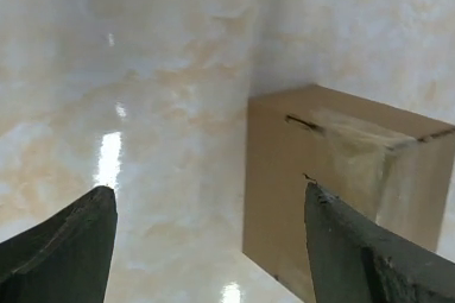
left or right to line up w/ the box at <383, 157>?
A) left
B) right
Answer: B
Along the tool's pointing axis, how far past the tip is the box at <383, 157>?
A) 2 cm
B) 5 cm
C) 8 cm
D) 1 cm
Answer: B
